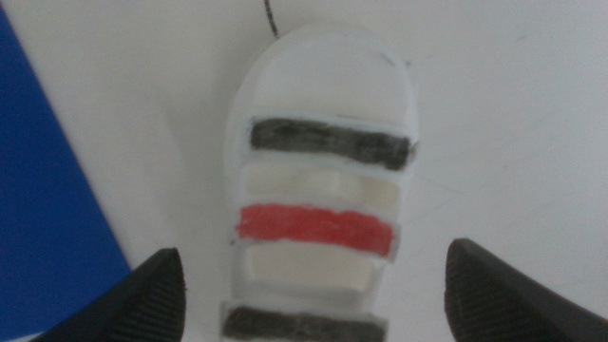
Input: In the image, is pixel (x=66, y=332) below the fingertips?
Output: yes
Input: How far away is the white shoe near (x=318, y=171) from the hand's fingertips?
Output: around 1.4 in
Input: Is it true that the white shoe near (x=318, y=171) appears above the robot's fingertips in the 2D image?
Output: yes
